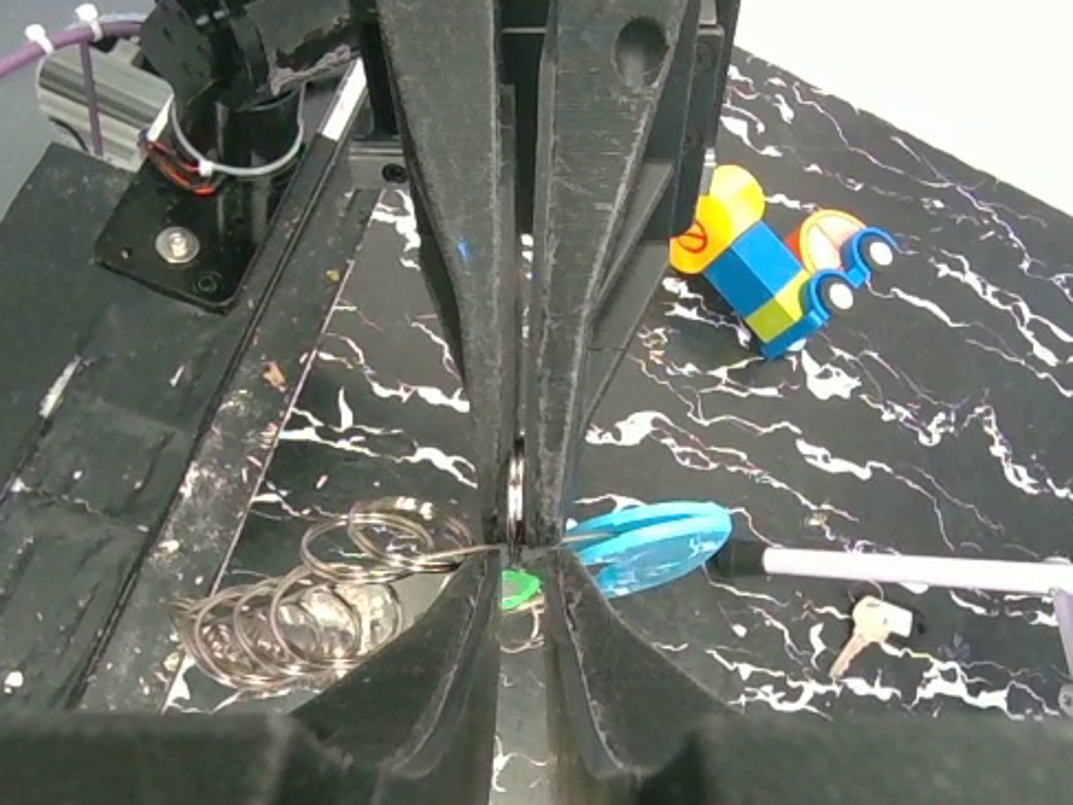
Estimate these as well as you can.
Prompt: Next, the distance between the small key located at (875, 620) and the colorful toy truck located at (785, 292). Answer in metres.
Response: 0.192

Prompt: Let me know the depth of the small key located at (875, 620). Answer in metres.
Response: 0.486

